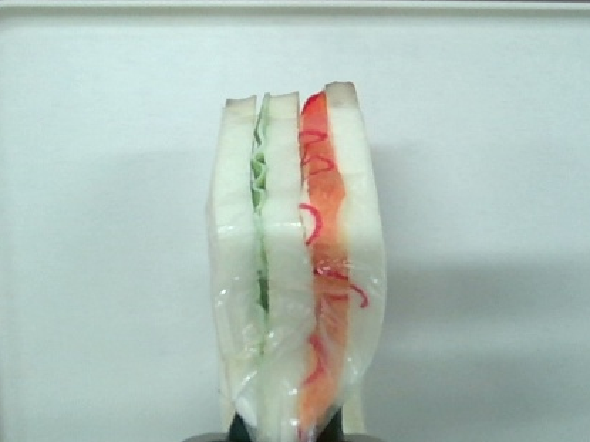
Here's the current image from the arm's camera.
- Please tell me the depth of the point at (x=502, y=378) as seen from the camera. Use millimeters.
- 299 millimeters
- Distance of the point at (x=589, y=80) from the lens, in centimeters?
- 28.3 centimeters
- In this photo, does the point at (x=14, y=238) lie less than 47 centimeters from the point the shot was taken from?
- Yes
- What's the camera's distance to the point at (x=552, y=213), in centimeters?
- 29.0 centimeters
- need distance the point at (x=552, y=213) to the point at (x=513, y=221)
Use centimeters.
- 2.2 centimeters
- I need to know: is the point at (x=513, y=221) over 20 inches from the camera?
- No
